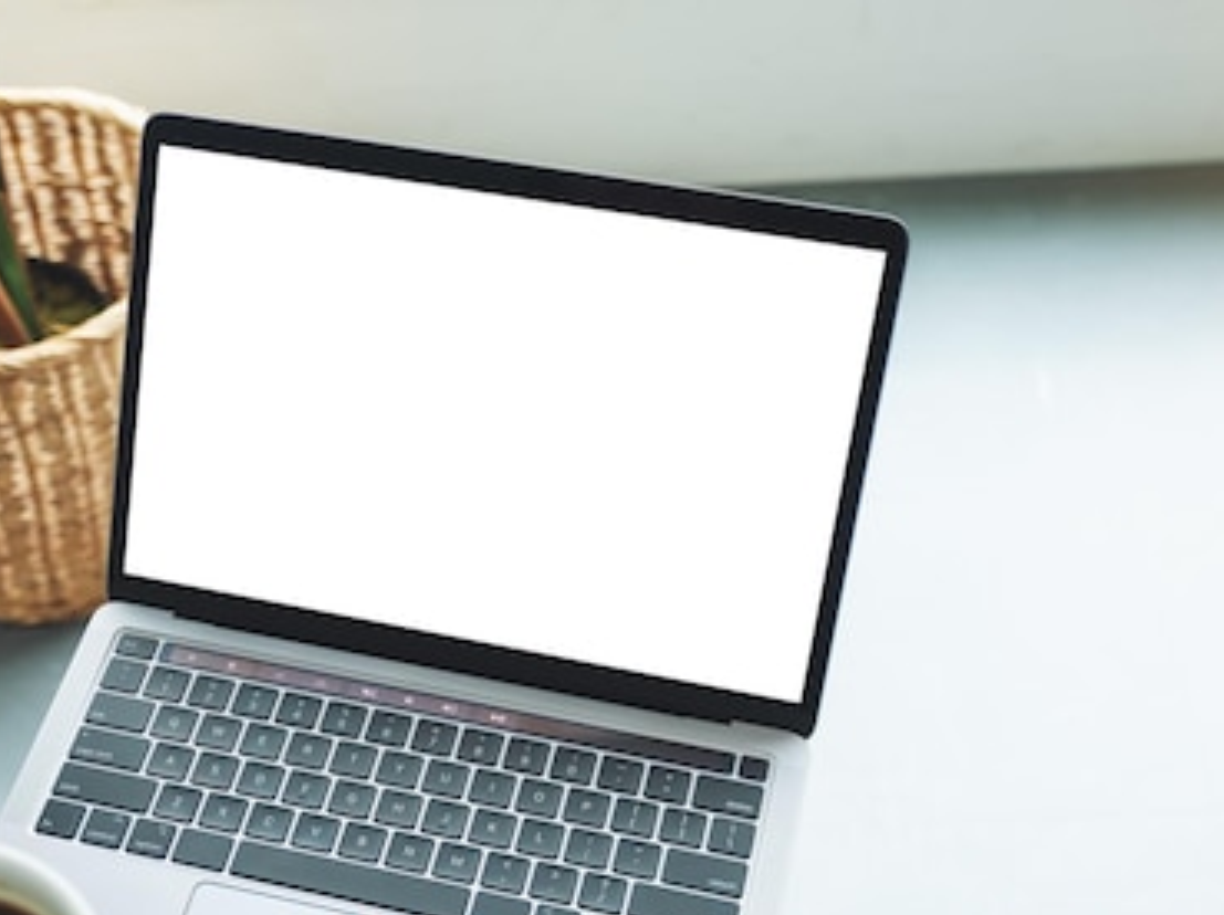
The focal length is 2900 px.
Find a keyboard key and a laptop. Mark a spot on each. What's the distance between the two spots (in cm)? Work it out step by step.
Keyboard key: at (353, 883), depth ≈ 112.0 cm
Laptop: at (469, 614), depth ≈ 115.7 cm
Difference across the image ≈ 11.4 cm
Depth difference = 115.7 − 112.0 = 3.7 cm
Total distance = √(difference across the image² + depth difference²) = √(11.4² + 3.7²) = 12.0 cm
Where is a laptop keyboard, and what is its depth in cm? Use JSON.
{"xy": [416, 807], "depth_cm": 113.5}
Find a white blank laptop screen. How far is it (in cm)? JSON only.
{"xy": [499, 419], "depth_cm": 112.9}
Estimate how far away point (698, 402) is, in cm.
110.0
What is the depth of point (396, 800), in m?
1.137
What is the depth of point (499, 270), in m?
1.102
